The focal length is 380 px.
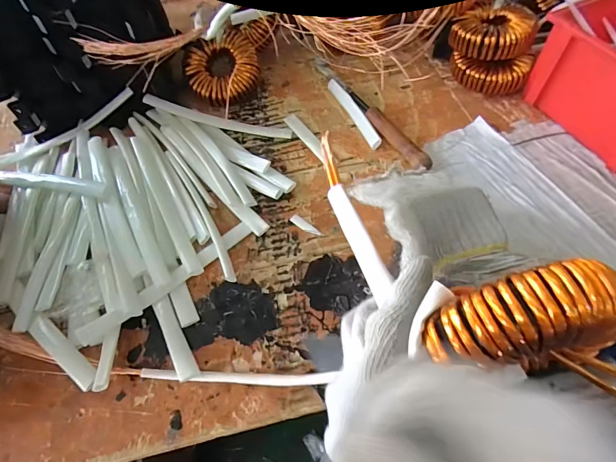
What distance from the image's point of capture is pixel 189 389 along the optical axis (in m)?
0.36

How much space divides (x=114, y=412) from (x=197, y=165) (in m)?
0.29

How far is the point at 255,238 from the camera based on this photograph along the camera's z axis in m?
0.44

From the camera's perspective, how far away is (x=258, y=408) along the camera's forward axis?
350 millimetres

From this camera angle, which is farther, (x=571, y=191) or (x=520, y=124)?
(x=520, y=124)

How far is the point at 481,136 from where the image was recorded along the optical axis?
510 millimetres

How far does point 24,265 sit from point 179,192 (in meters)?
0.18

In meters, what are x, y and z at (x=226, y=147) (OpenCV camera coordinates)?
(-0.107, -0.110, 0.492)

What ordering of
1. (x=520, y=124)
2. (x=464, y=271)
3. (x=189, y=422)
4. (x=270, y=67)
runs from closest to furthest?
(x=464, y=271)
(x=189, y=422)
(x=520, y=124)
(x=270, y=67)

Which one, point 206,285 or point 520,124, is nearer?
point 206,285

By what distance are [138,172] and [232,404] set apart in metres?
0.30

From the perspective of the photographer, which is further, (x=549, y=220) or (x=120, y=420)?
(x=549, y=220)

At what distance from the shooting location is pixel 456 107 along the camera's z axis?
1.796ft

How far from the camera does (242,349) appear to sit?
1.236 ft

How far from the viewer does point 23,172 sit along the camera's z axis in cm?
49.9

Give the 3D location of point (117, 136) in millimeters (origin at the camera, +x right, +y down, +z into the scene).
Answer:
(-261, -129, 512)

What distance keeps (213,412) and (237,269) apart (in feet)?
0.47

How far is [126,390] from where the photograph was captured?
14.20 inches

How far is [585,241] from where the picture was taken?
1.371 feet

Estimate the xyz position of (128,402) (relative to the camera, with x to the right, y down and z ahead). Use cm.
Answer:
(-17.0, 16.3, 35.6)

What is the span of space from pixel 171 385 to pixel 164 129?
34.2 cm

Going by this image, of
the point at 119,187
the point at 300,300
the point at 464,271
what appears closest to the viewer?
the point at 464,271

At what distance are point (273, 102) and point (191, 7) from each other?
1.098 ft
